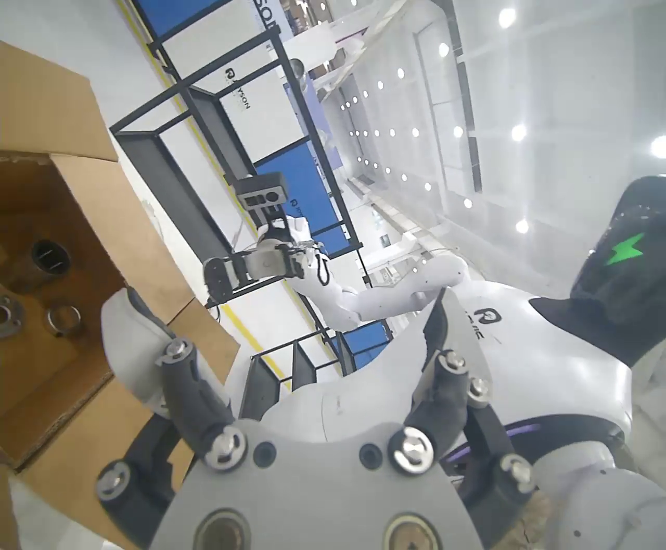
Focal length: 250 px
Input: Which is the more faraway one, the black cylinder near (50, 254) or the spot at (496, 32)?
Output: The spot at (496, 32).
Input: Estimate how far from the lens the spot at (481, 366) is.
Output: Approximately 0.3 ft.
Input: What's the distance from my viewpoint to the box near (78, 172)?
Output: Approximately 0.9 ft.
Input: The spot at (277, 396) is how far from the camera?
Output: Approximately 6.5 ft.
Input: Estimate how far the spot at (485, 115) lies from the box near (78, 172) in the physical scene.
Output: Approximately 18.0 ft.
